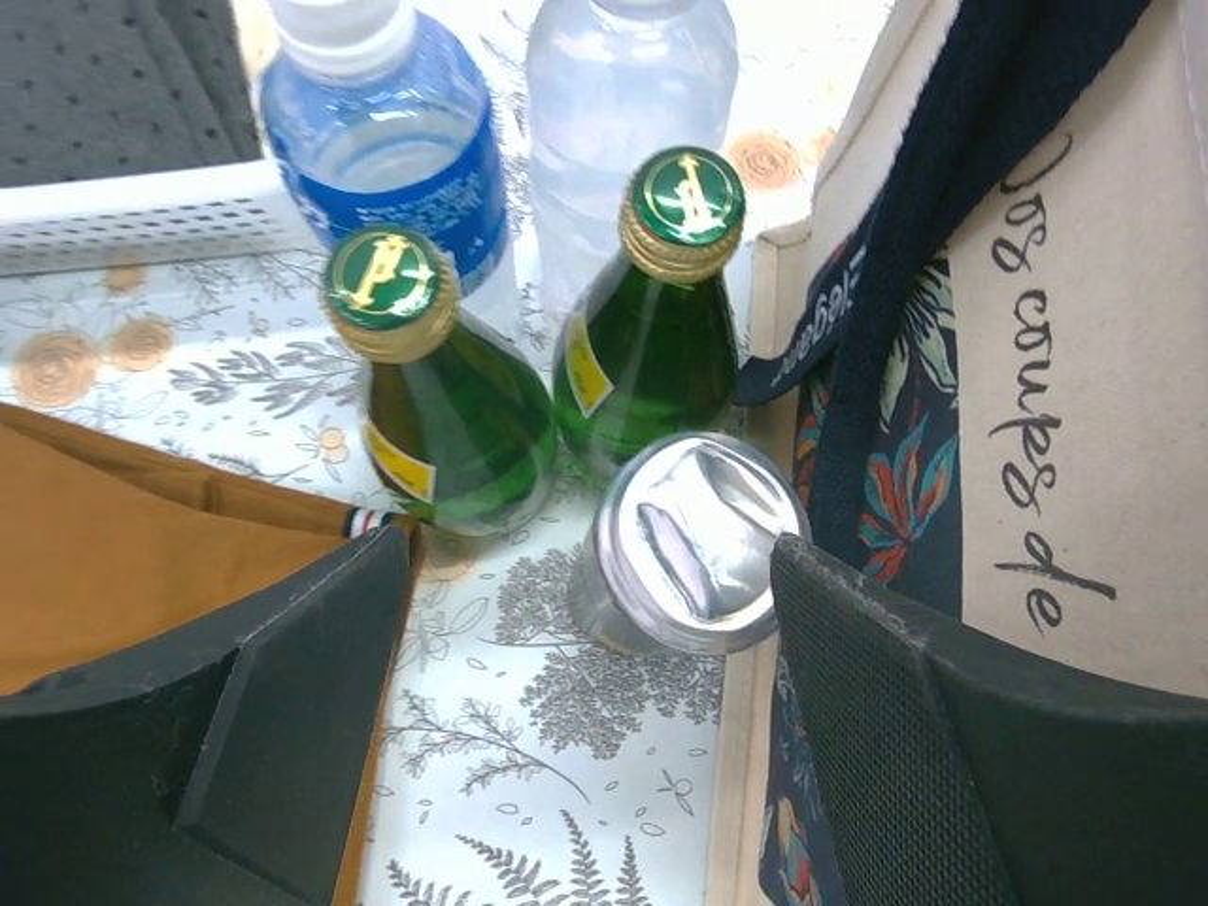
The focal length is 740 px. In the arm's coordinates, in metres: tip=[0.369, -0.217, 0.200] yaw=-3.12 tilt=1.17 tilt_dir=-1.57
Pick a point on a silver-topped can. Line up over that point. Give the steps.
Silver-topped can: pixel (672, 570)
Where the gripper would land: (563, 620)
Error right in the picture: about 0.023 m
Error up in the picture: about 0.000 m
Picture right, in the arm's axes = (cos(yaw), sin(yaw)) = (cos(-3.12), sin(-3.12)) = (-1.000, -0.022)
Picture up, in the arm's axes = (-sin(yaw), cos(yaw)) = (0.022, -1.000)
Move = error right * picture right + error up * picture up = 0.023 * (-1.000, -0.022) + 0.000 * (0.022, -1.000) = (-0.023, -0.001) m
Target = tip + move = (0.369, -0.217) + (-0.023, -0.001) = (0.346, -0.218) m
Length of the move = sqrt((-0.023)^2 + (-0.001)^2) = 0.023 m
Lined up before moving (within 0.02 m)? 0.023 >= 0.02, so no
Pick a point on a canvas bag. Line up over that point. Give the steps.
Canvas bag: pixel (1042, 236)
Where the gripper would land: (563, 620)
Error right in the picture: about 0.089 m
Error up in the picture: about 0.058 m
Picture right, in the arm's axes = (cos(yaw), sin(yaw)) = (cos(-3.12), sin(-3.12)) = (-1.000, -0.022)
Picture up, in the arm's axes = (-sin(yaw), cos(yaw)) = (0.022, -1.000)
Move = error right * picture right + error up * picture up = 0.089 * (-1.000, -0.022) + 0.058 * (0.022, -1.000) = (-0.088, -0.060) m
Target = tip + move = (0.369, -0.217) + (-0.088, -0.060) = (0.281, -0.277) m
Length of the move = sqrt((-0.088)^2 + (-0.060)^2) = 0.107 m
Lined up before moving (within 0.02 m)? 0.107 >= 0.02, so no
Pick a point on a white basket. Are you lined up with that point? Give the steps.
White basket: pixel (208, 202)
Where the gripper would land: (563, 620)
Error right in the picture: about -0.126 m
Error up in the picture: about 0.130 m
Picture right, in the arm's axes = (cos(yaw), sin(yaw)) = (cos(-3.12), sin(-3.12)) = (-1.000, -0.022)
Picture up, in the arm's axes = (-sin(yaw), cos(yaw)) = (0.022, -1.000)
Move = error right * picture right + error up * picture up = -0.126 * (-1.000, -0.022) + 0.130 * (0.022, -1.000) = (0.129, -0.127) m
Target = tip + move = (0.369, -0.217) + (0.129, -0.127) = (0.498, -0.344) m
Length of the move = sqrt(0.129^2 + (-0.127)^2) = 0.181 m
Lined up (within 0.02 m)? 0.181 >= 0.02, so no
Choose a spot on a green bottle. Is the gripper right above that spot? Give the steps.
Green bottle: pixel (459, 419)
Where the gripper would land: (563, 620)
Error right in the picture: about -0.033 m
Error up in the picture: about 0.045 m
Picture right, in the arm's axes = (cos(yaw), sin(yaw)) = (cos(-3.12), sin(-3.12)) = (-1.000, -0.022)
Picture up, in the arm's axes = (-sin(yaw), cos(yaw)) = (0.022, -1.000)
Move = error right * picture right + error up * picture up = -0.033 * (-1.000, -0.022) + 0.045 * (0.022, -1.000) = (0.034, -0.044) m
Target = tip + move = (0.369, -0.217) + (0.034, -0.044) = (0.403, -0.261) m
Length of the move = sqrt(0.034^2 + (-0.044)^2) = 0.056 m
Lined up (within 0.02 m)? 0.056 >= 0.02, so no
